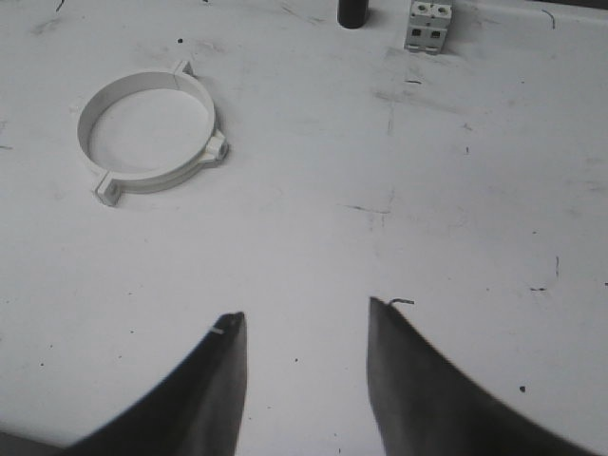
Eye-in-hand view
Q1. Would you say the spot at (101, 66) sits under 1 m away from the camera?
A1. yes

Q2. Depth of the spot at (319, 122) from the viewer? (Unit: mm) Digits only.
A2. 423

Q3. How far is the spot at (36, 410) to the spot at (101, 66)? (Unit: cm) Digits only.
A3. 31.3

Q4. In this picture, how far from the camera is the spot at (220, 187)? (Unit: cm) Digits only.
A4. 39.3

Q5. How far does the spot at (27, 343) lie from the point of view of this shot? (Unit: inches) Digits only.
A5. 13.1

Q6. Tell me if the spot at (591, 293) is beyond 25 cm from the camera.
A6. yes

